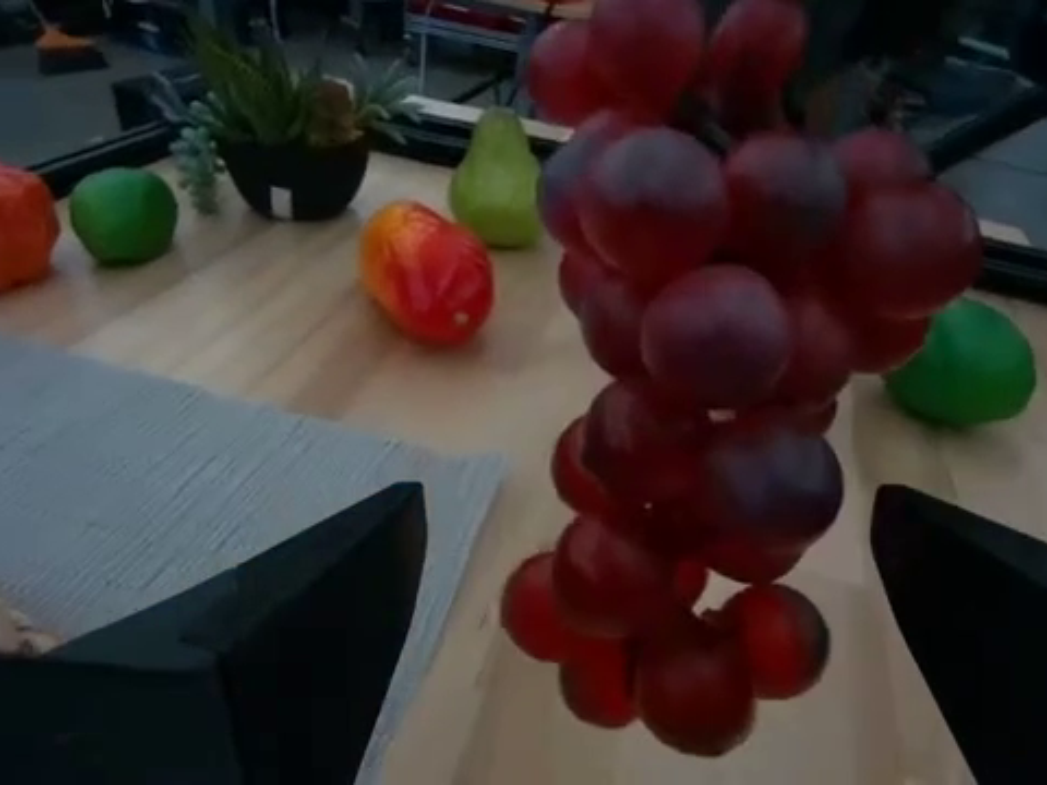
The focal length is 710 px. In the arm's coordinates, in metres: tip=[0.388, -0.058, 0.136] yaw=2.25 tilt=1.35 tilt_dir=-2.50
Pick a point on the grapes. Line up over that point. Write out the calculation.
Grapes: at (723, 347)
Where the gripper would land: (661, 521)
Error right in the image ≈ 0.001 m
Error up in the image ≈ -0.002 m
Image right, in the arm's axes = (cos(yaw), sin(yaw)) = (cos(2.25), sin(2.25)) = (-0.628, 0.778)
Image up, in the arm's axes = (-sin(yaw), cos(yaw)) = (-0.778, -0.628)
Move = error right × image right + error up × image up = 0.001 × (-0.628, 0.778) + (-0.002) × (-0.778, -0.628) = (0.001, 0.002) m
Goal = tip + move = (0.388, -0.058) + (0.001, 0.002) = (0.389, -0.056) m
Distance to move = √(0.001² + 0.002²) = 0.002 m
Lined up to begin with (within 0.02 m)? 0.002 < 0.02, so yes
